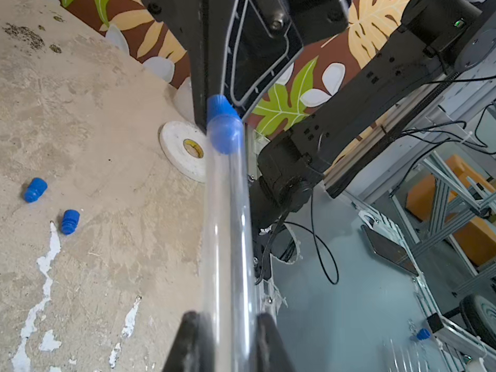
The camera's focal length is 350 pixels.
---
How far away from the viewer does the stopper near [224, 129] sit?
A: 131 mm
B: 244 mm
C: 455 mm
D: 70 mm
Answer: A
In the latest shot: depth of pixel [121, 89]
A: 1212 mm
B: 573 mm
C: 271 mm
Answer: B
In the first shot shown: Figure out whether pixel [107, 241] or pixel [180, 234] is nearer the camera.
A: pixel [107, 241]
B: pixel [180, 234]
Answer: A
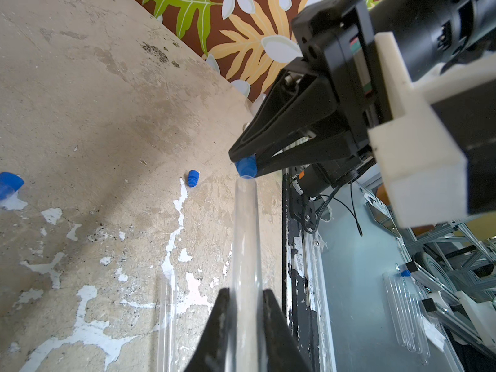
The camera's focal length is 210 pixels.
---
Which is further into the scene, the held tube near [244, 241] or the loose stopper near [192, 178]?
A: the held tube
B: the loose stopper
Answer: B
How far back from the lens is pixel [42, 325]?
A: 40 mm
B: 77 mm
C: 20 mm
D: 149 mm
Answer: D
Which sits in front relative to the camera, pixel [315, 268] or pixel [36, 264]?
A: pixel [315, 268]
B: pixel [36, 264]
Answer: B
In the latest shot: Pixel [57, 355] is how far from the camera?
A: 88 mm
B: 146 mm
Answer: B
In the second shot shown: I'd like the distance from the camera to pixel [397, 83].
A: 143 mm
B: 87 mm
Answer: B
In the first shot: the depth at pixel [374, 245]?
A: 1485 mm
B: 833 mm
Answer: B
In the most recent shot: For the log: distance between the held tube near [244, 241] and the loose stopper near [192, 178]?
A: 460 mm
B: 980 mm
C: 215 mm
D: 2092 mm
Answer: C
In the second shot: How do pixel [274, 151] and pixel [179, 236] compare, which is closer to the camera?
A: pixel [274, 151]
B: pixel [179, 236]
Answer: A
